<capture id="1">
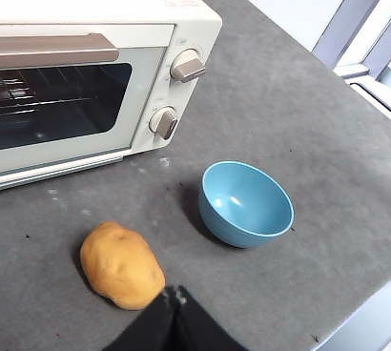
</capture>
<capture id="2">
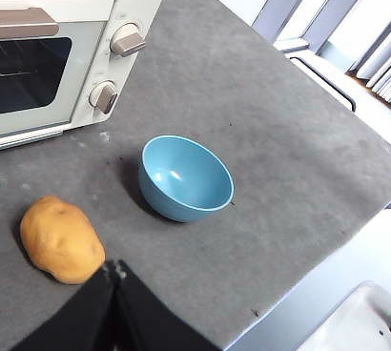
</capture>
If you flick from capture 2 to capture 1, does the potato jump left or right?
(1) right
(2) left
1
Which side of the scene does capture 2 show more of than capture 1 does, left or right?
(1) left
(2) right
2
